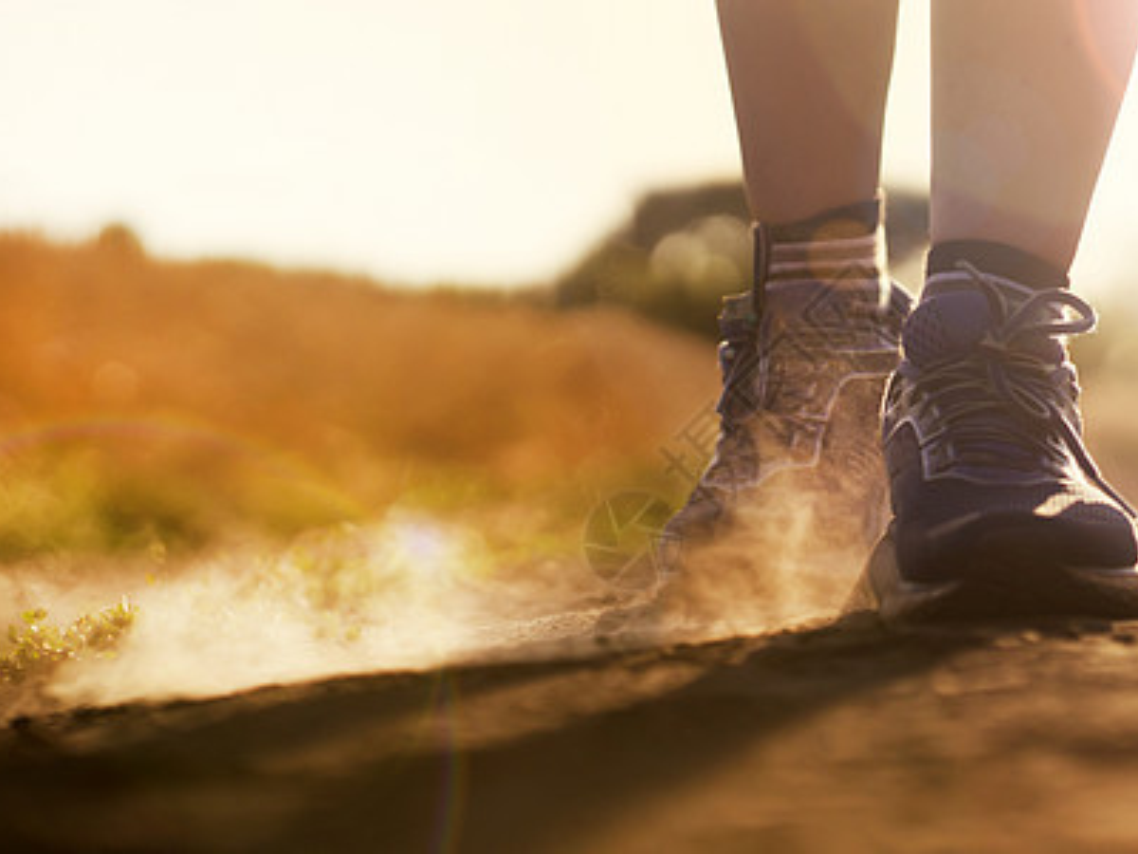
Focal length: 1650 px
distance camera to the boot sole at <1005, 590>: 0.641 metres
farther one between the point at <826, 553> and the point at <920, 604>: the point at <826, 553>
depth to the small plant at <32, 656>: 0.718 metres
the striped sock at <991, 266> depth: 0.719 metres
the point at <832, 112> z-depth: 0.788 metres
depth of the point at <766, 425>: 0.800 metres
